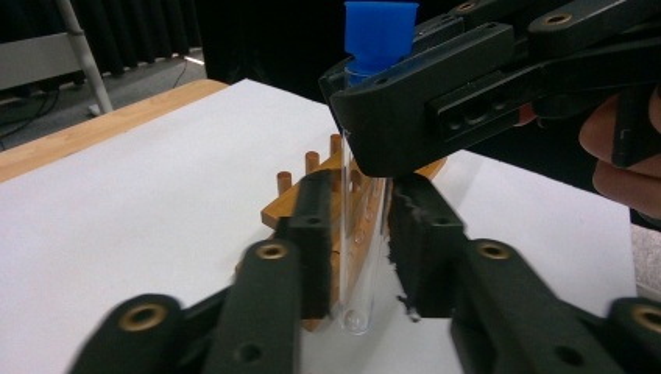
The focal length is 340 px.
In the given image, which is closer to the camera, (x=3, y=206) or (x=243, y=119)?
(x=3, y=206)

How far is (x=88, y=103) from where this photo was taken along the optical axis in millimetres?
1723

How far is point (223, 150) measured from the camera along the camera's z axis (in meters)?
0.37

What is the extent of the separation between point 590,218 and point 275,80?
120.3 centimetres

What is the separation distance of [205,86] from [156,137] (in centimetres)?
19.2

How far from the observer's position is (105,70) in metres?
1.96

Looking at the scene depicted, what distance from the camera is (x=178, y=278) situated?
0.787 ft

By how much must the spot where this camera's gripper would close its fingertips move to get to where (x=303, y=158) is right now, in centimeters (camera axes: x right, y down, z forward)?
(-3.9, -3.9, 25.0)

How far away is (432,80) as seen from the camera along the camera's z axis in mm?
65

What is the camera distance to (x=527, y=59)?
0.254ft

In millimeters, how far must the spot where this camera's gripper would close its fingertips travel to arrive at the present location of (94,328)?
200

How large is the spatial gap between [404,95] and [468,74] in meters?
0.02

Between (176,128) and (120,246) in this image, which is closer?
(120,246)

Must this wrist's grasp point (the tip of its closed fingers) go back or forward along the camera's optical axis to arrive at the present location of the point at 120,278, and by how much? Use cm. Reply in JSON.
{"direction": "forward", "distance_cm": 12.4}

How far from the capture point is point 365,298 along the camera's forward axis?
10.5cm

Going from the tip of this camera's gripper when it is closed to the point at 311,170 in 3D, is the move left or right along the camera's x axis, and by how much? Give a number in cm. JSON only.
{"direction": "left", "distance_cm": 2.3}

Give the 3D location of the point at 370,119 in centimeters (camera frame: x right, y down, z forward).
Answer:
(0.8, -1.4, 6.8)

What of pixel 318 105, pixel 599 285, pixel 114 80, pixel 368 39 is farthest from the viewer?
pixel 114 80

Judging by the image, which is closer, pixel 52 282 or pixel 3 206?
pixel 52 282

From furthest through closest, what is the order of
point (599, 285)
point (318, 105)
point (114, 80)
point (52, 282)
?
point (114, 80) → point (318, 105) → point (599, 285) → point (52, 282)

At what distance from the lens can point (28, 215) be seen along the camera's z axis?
278mm

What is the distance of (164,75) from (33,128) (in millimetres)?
758

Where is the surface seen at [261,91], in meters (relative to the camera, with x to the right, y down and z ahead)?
(-0.100, -0.140, 0.489)

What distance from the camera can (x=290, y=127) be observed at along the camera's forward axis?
41.5cm

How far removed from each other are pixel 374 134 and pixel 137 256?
0.809 ft

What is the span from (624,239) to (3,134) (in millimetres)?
2059

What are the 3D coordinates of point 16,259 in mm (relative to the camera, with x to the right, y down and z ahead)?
(-229, 52, 245)
